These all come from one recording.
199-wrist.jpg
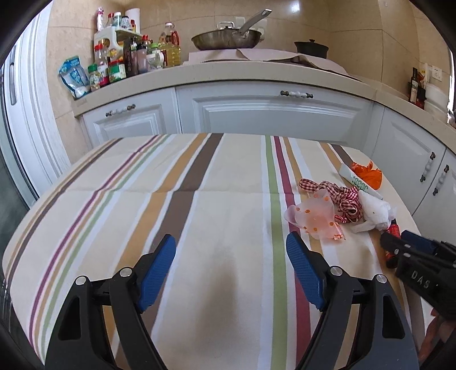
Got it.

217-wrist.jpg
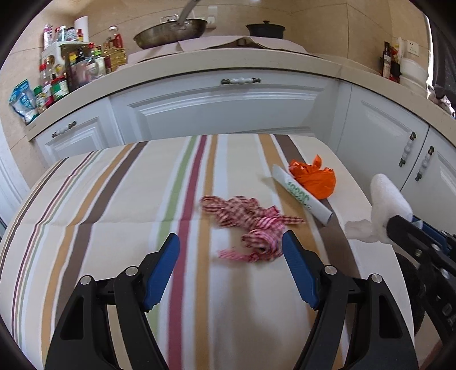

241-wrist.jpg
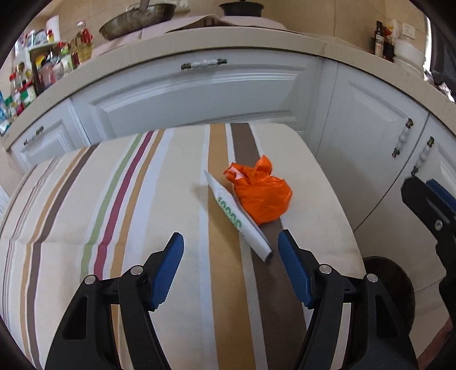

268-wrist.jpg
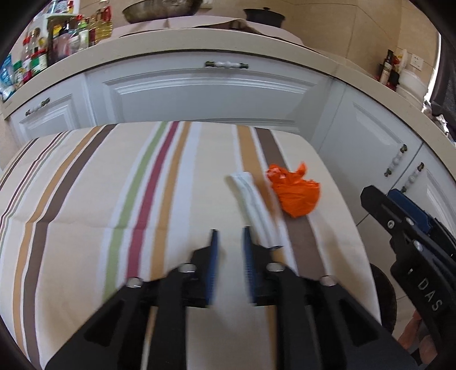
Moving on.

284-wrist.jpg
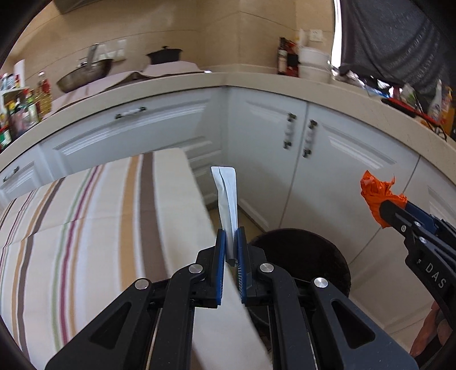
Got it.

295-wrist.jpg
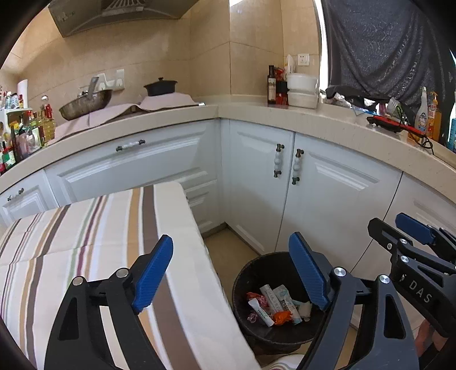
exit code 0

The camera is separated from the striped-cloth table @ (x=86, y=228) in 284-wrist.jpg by two hundred one millimetres.
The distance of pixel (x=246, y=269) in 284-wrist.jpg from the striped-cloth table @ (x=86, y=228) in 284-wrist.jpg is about two hundred sixty-six millimetres.
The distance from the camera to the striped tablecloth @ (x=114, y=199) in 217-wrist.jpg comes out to two hundred four millimetres.
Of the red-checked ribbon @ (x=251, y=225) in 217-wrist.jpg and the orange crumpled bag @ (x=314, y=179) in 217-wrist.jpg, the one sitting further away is the orange crumpled bag.
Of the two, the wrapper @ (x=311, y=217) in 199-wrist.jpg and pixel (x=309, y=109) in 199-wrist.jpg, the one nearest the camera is the wrapper @ (x=311, y=217) in 199-wrist.jpg.
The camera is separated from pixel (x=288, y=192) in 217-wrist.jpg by two hundred one millimetres.
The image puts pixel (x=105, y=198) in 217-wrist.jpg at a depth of two hundred eight millimetres.
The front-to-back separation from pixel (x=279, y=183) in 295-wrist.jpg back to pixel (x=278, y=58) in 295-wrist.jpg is two hundred forty-four millimetres.
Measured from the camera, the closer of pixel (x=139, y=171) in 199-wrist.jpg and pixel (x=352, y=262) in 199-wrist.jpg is pixel (x=352, y=262) in 199-wrist.jpg.
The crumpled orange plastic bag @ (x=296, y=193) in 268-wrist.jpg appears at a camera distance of one hundred fifty-three millimetres.
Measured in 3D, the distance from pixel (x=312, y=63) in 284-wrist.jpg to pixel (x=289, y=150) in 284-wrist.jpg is five hundred forty-nine millimetres.
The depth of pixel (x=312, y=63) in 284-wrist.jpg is six hundred twenty-four millimetres.
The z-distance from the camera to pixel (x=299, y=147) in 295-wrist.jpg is four hundred ninety-three millimetres.
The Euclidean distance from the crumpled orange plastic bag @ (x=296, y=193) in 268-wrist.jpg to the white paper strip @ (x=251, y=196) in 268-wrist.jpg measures forty-six millimetres.
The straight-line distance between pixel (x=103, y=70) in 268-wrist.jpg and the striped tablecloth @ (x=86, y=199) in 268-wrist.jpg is three hundred eighty millimetres.
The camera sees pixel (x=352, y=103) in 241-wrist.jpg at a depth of three hundred eighty-nine millimetres.
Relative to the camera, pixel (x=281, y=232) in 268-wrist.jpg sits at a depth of one hundred fifty-four millimetres.
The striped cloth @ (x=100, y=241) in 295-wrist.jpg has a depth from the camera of two hundred fifty-two millimetres.
